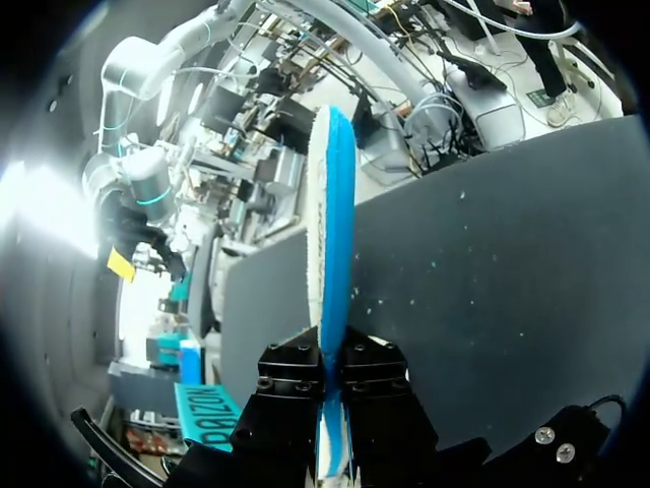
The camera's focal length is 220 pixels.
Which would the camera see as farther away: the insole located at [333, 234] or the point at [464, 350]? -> The point at [464, 350], I'd say.
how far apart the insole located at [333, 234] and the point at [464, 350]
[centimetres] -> Close to 14 cm.
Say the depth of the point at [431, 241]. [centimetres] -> About 17 cm.
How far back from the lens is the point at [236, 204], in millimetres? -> It's 3007 mm away.
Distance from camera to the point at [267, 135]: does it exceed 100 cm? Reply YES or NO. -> YES.
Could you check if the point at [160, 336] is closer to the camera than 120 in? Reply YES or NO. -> YES.
